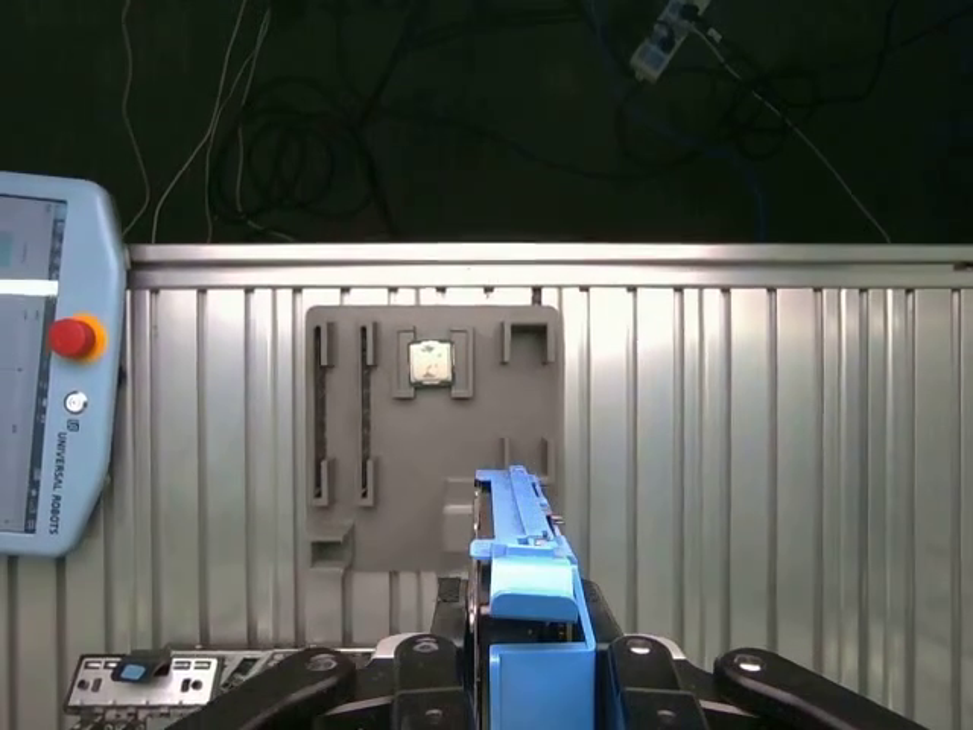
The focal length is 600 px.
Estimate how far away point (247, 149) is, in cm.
133.7
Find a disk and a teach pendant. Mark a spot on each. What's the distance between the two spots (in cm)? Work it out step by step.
Disk: at (525, 572), depth ≈ 13.0 cm
Teach pendant: at (47, 379), depth ≈ 46.5 cm
Difference in the image plane ≈ 35.4 cm
Depth difference = 46.5 - 13.0 = 33.5 cm
Straight-line distance = √(difference in the image plane² + depth difference²) = √(35.4² + 33.5²) = 48.7 cm
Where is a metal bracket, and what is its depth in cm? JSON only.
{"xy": [151, 676], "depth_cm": 36.9}
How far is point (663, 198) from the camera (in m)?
1.348
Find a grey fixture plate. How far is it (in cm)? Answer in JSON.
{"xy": [382, 441], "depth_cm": 49.3}
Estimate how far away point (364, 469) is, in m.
0.477
